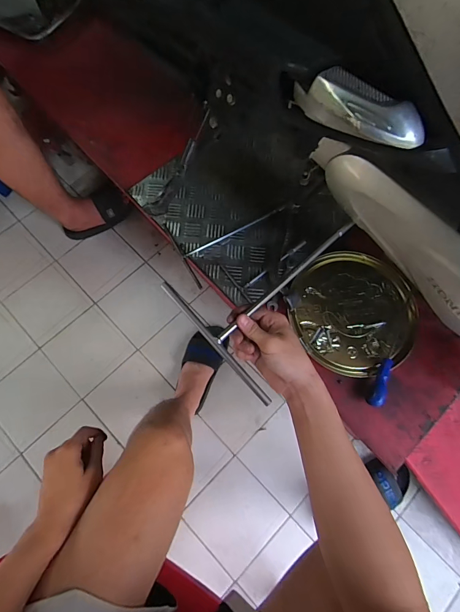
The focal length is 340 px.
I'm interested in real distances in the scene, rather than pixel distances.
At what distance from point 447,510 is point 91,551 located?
82.5cm

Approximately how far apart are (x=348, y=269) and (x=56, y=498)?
2.116ft

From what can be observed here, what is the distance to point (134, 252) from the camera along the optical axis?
42.98 inches

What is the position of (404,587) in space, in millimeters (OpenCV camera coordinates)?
(170, 274, 336)

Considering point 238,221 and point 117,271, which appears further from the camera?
point 117,271

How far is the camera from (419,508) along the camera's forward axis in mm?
877

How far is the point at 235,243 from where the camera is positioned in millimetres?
743

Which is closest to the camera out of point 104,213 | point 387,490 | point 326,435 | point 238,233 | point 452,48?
point 452,48

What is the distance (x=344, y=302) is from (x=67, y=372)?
2.490ft

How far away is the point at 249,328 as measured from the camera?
1.408 ft

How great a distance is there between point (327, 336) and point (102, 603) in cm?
52.4

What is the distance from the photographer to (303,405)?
16.27 inches

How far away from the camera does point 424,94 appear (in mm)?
276

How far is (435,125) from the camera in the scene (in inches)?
11.25

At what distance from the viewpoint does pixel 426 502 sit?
2.860 ft

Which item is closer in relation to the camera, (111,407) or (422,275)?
(422,275)

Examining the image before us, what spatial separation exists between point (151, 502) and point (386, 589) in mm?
256

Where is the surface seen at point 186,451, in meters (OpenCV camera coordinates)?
(-0.057, 0.191, 0.449)

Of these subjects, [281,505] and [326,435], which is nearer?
[326,435]

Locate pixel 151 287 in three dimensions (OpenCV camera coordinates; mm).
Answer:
(-237, -56, 1041)

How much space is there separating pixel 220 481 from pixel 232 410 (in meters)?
0.18

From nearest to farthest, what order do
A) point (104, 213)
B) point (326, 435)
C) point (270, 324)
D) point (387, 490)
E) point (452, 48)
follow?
point (452, 48) < point (326, 435) < point (270, 324) < point (387, 490) < point (104, 213)

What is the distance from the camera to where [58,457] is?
440 millimetres
